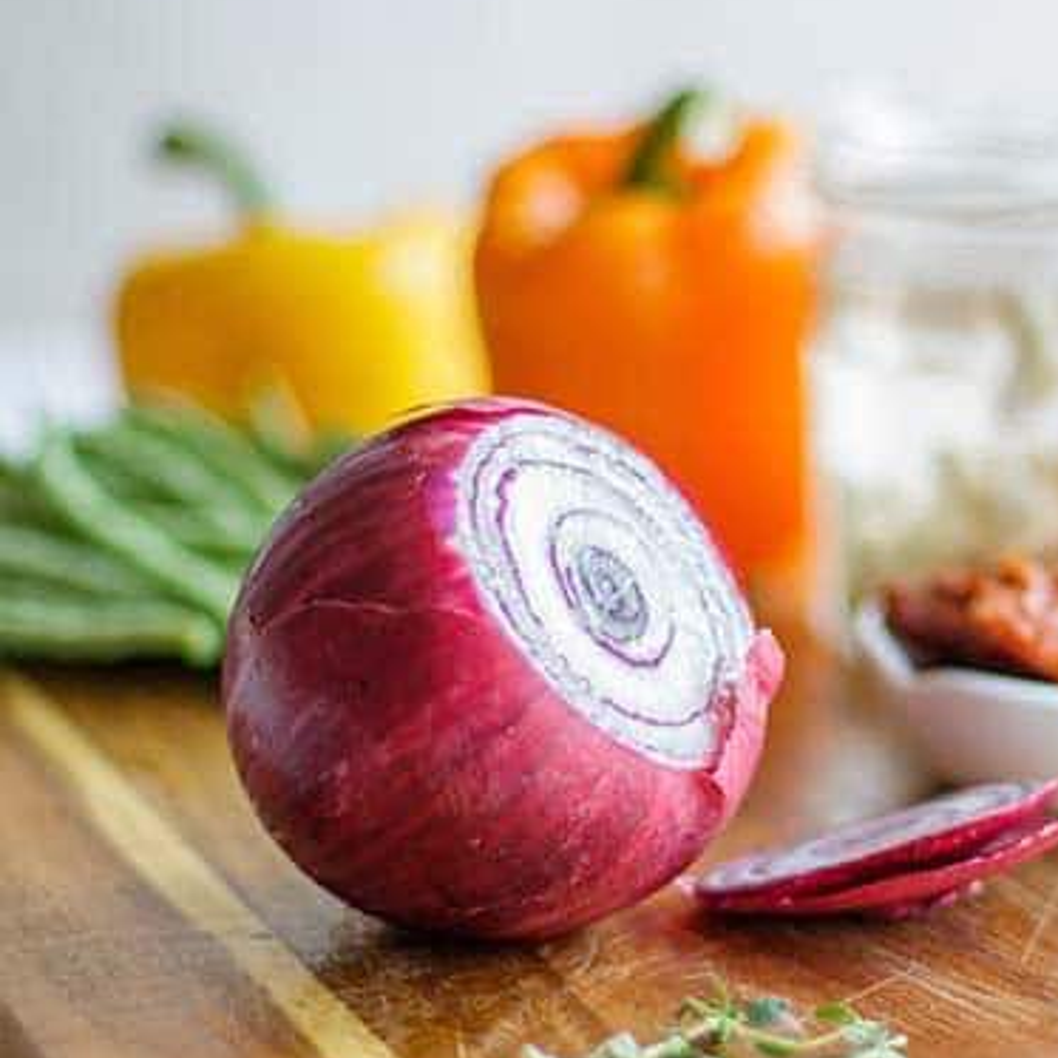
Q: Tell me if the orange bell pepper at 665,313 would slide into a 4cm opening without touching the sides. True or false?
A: false
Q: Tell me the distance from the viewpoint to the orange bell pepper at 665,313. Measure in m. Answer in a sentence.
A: Along the camera's viewing axis, the orange bell pepper at 665,313 is 0.985m out.
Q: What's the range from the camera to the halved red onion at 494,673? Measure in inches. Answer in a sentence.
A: The halved red onion at 494,673 has a depth from the camera of 27.4in.
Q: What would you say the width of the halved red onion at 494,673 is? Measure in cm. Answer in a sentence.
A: The true width of the halved red onion at 494,673 is 8.2cm.
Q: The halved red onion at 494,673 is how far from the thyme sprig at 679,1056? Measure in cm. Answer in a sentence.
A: As the crow flies, the thyme sprig at 679,1056 to the halved red onion at 494,673 is 6.7cm.
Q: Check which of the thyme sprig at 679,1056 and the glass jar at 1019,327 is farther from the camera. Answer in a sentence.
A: Of the thyme sprig at 679,1056 and the glass jar at 1019,327, the more remote from the camera is the glass jar.
